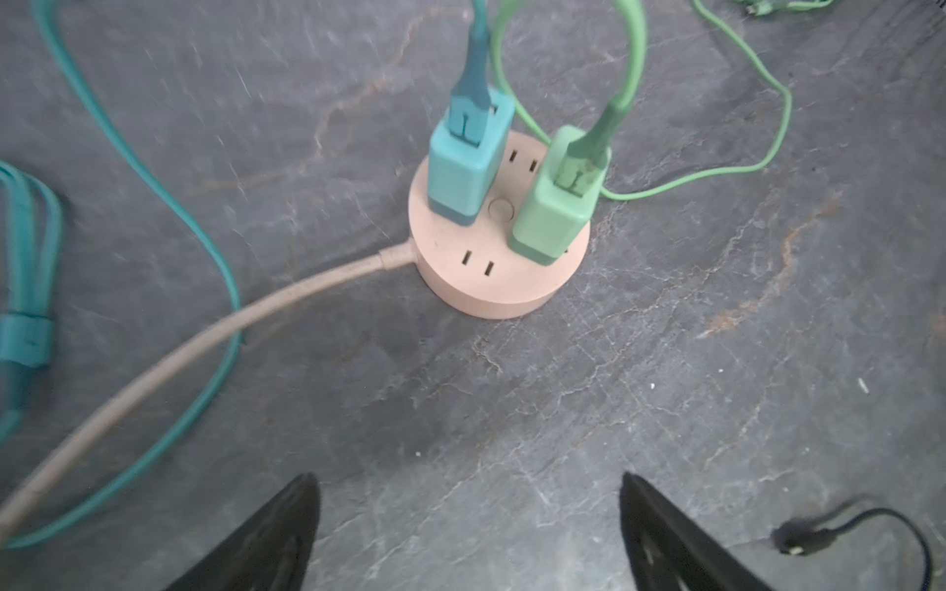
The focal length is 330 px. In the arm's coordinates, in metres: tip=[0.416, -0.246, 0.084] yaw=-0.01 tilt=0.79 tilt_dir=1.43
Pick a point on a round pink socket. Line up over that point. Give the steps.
Round pink socket: pixel (487, 292)
Where the gripper would land: (447, 459)
Error right in the image ≈ 0.016 m
Error up in the image ≈ 0.074 m
Image right, in the arm's axes = (cos(yaw), sin(yaw)) = (cos(-0.01), sin(-0.01)) = (1.000, -0.010)
Image up, in the arm's axes = (-sin(yaw), cos(yaw)) = (0.010, 1.000)
Move = error right · image right + error up · image up = 0.016 · (1.000, -0.010) + 0.074 · (0.010, 1.000) = (0.017, 0.074) m
Target = tip + move = (0.416, -0.246) + (0.017, 0.074) = (0.433, -0.172) m
Length of the move = √(0.017² + 0.074²) = 0.076 m
Lined up already (within 0.02 m)? 0.076 ≥ 0.02, so no
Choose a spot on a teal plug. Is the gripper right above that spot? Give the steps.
Teal plug: pixel (468, 169)
Where the gripper would land: (447, 459)
Error right in the image ≈ 0.002 m
Error up in the image ≈ 0.107 m
Image right, in the arm's axes = (cos(yaw), sin(yaw)) = (cos(-0.01), sin(-0.01)) = (1.000, -0.010)
Image up, in the arm's axes = (-sin(yaw), cos(yaw)) = (0.010, 1.000)
Move = error right · image right + error up · image up = 0.002 · (1.000, -0.010) + 0.107 · (0.010, 1.000) = (0.003, 0.107) m
Target = tip + move = (0.416, -0.246) + (0.003, 0.107) = (0.419, -0.139) m
Length of the move = √(0.003² + 0.107²) = 0.107 m
Lined up (within 0.02 m)? 0.107 ≥ 0.02, so no
